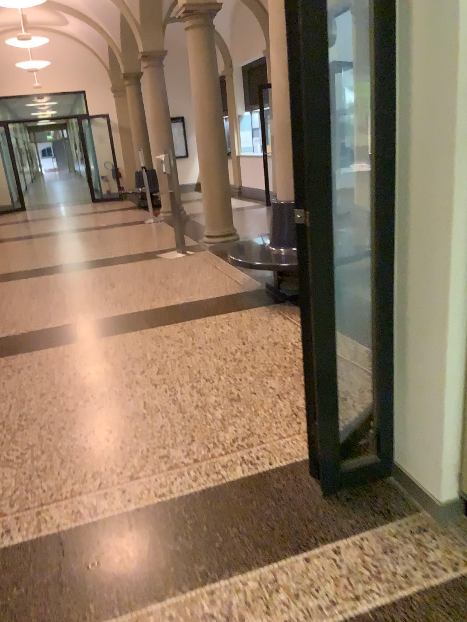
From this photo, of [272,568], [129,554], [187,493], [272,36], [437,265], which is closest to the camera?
[437,265]

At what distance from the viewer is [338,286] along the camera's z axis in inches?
91.4

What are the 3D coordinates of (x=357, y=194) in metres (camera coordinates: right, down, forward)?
(0.50, -0.44, 2.08)

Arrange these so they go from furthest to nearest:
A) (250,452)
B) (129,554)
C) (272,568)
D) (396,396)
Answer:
(250,452)
(396,396)
(129,554)
(272,568)

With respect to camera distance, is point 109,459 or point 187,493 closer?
point 187,493

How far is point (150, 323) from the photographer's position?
443 cm

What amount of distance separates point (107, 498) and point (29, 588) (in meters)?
0.50

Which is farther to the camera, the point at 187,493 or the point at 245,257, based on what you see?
the point at 245,257

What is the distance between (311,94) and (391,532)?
158 cm

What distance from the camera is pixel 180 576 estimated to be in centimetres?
182

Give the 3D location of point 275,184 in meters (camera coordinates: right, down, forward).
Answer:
(0.37, -1.05, 4.56)

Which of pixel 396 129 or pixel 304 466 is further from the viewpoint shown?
pixel 304 466

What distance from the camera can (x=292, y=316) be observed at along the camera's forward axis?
14.2 ft

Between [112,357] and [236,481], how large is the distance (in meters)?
1.79

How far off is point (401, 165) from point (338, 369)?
1.01m

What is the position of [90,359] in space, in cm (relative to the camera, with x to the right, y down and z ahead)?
(-104, 41, 380)

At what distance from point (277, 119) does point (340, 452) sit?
116 inches

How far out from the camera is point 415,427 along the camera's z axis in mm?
1976

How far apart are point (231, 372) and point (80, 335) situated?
1.56 metres

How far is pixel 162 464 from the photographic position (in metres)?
2.48

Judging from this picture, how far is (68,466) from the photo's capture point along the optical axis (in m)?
2.52

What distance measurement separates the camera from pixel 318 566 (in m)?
1.81

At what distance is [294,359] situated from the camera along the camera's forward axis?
348cm
